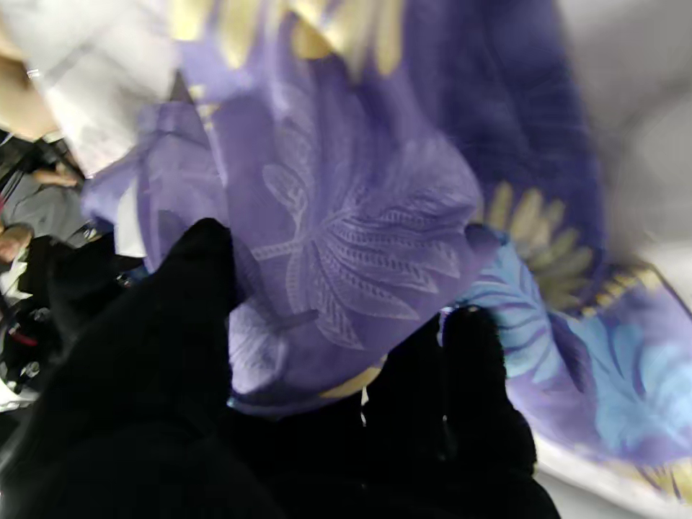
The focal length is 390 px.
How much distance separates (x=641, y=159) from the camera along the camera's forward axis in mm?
114

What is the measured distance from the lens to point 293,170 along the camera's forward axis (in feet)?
0.330

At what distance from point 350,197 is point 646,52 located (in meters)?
0.072

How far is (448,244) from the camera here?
10.2cm

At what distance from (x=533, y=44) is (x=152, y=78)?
0.218m

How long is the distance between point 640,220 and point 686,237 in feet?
0.041

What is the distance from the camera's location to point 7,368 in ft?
0.761

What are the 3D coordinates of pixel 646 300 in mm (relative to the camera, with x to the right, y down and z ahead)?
(107, 15, 149)

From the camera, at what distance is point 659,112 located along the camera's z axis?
0.335 feet

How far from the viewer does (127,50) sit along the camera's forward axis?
0.224 meters

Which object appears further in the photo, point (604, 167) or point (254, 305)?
point (604, 167)

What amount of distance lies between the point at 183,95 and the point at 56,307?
6.00 inches

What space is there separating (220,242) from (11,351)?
24.0 cm

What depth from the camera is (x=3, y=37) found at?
791 mm

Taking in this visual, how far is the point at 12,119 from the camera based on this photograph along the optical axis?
860 millimetres

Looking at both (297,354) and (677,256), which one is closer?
(297,354)

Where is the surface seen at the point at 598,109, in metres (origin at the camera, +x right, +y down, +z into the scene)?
(0.065, -0.039, 0.109)

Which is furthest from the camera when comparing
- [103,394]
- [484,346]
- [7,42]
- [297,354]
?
[7,42]

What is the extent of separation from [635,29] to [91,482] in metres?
0.131

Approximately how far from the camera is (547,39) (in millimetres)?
102

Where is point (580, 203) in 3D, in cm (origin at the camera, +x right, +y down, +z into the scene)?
(7.4, -1.8, 13.3)

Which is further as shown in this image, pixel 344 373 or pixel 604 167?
pixel 604 167

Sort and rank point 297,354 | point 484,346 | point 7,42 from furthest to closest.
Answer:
point 7,42 → point 484,346 → point 297,354
